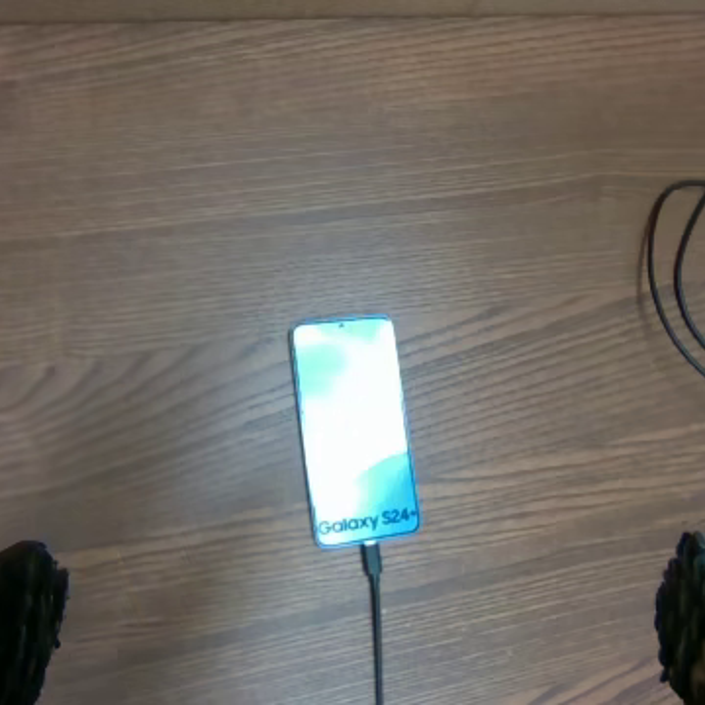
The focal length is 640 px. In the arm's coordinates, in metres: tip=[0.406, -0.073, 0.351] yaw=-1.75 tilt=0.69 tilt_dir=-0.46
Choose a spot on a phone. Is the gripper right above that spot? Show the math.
Phone: pixel (349, 380)
Going straight down, the gripper lands at: (248, 504)
Error right in the image ≈ 0.067 m
Error up in the image ≈ 0.088 m
Image right, in the arm's axes = (cos(yaw), sin(yaw)) = (cos(-1.75), sin(-1.75)) = (-0.178, -0.984)
Image up, in the arm's axes = (-sin(yaw), cos(yaw)) = (0.984, -0.178)
Move = error right · image right + error up · image up = 0.067 · (-0.178, -0.984) + 0.088 · (0.984, -0.178) = (0.075, -0.082) m
Goal = tip + move = (0.406, -0.073) + (0.075, -0.082) = (0.481, -0.155) m
Distance to move = √(0.075² + (-0.082)²) = 0.111 m
Lined up (within 0.02 m)? 0.111 ≥ 0.02, so no
